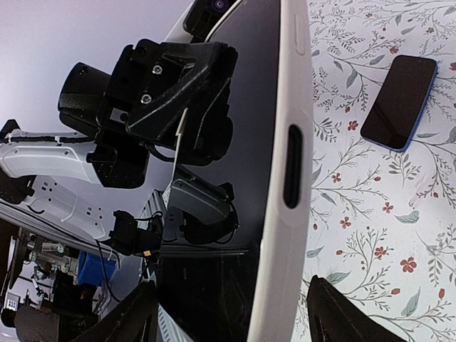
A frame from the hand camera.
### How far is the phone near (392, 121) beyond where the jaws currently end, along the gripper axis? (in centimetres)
18.9 cm

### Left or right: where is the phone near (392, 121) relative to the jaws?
Right

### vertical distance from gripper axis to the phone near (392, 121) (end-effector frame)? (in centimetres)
3.5 cm up

